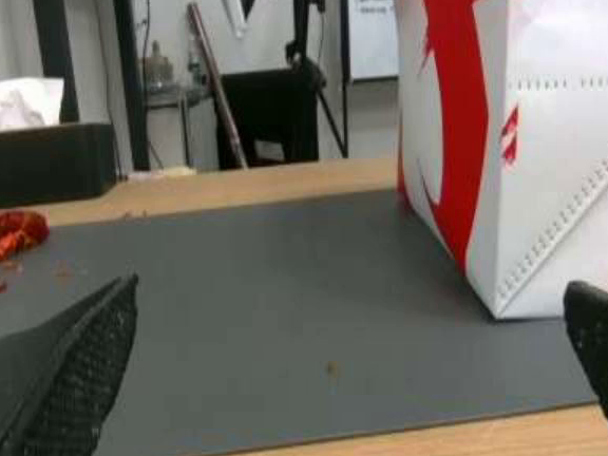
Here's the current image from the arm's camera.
1. How much further from the camera does the spot at 338,118 appear to be than the spot at 219,396?
Just about 2.453 meters.
2. Tell me the distance from the viewpoint to the spot at 459,99.
0.308 meters, roughly.
3. distance from camera to the spot at 260,23?
Roughly 2.638 meters.
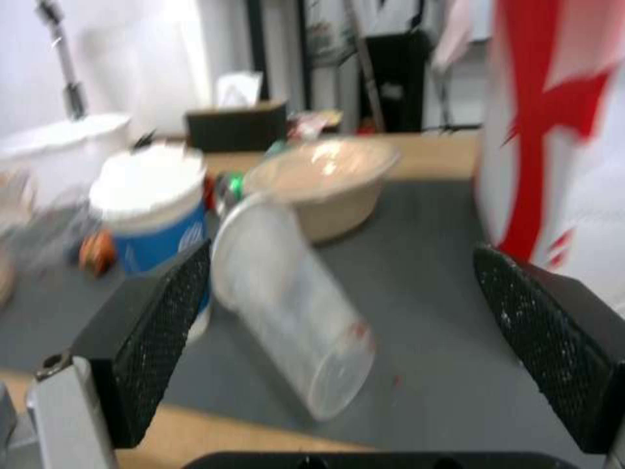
4. How much further from the camera does the takeout bag near 559,129 appear to be than the spot at 150,311?
Just about 0.112 meters.
5. Tell me the distance from the viewpoint to the white-lidded blue cup near 151,204.
0.240 meters, roughly.
6. distance from camera to the spot at 482,393?
Roughly 0.226 meters.
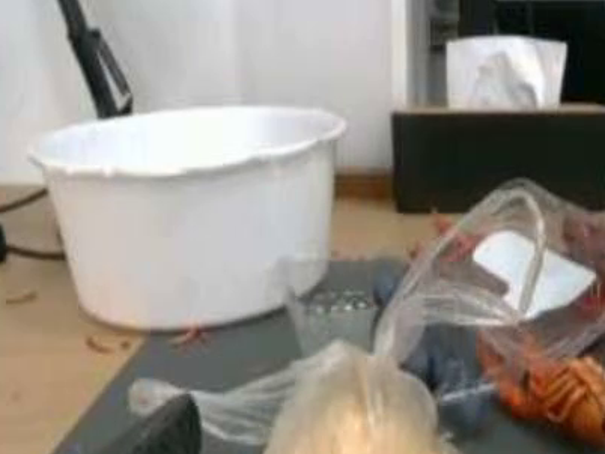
7. How much further from the camera does the spot at 506,87 appear to be than the spot at 291,432?
Just about 0.484 meters.
8. Tell me the distance from the viewpoint to the spot at 351,427.
0.273 meters, roughly.
9. distance from camera to the spot at 280,438?
Roughly 0.281 meters.
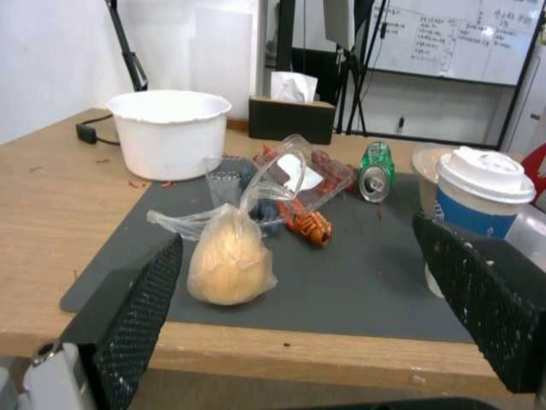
10. How much further from the camera does the green can near 375,171 appear to be than the bagged tan bun near 229,263?
Just about 0.227 meters.
11. Tell me the distance from the viewpoint to the spot at 163,23.
0.759 meters, roughly.
12. distance from camera to the spot at 44,163?
Roughly 0.527 meters.
